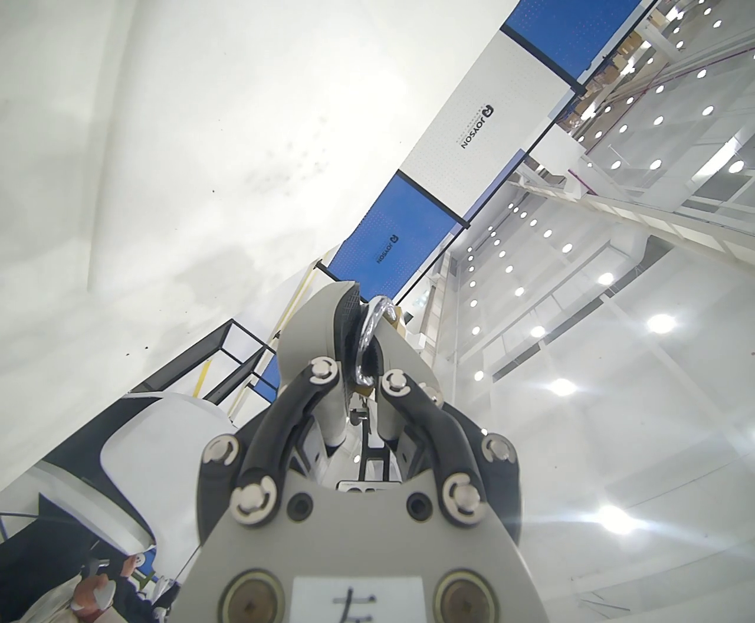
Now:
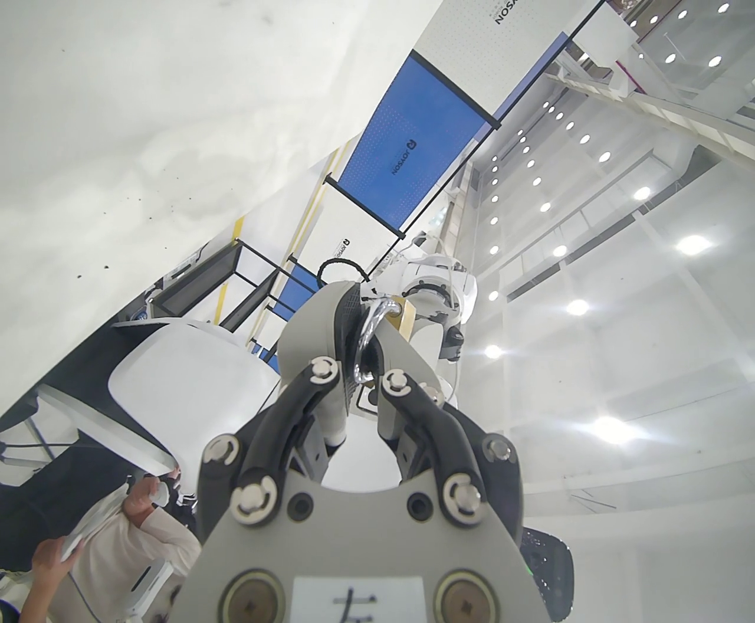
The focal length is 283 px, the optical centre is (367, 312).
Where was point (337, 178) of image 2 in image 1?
[327, 264]
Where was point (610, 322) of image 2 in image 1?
[595, 401]
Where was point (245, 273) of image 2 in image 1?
[231, 350]
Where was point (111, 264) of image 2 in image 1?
[150, 345]
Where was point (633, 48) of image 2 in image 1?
[582, 158]
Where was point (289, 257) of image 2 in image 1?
[276, 334]
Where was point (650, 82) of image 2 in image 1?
[600, 185]
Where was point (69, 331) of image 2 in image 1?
[102, 397]
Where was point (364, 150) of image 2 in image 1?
[352, 242]
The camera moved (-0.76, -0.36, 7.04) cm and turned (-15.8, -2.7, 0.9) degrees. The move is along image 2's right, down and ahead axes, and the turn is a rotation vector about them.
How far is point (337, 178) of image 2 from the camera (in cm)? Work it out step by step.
Same point in image 1: (327, 264)
Lens distortion: small
Without the rotation = (327, 264) rotated by (15.8, 2.7, -0.9) degrees = (336, 179)
Shift in x = 336 - 337 = -1 px, too small to triangulate
Estimated depth: about 340.8 cm
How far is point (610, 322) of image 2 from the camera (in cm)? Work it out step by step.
Same point in image 1: (595, 401)
Lens distortion: too large to triangulate
Estimated depth: about 750.2 cm
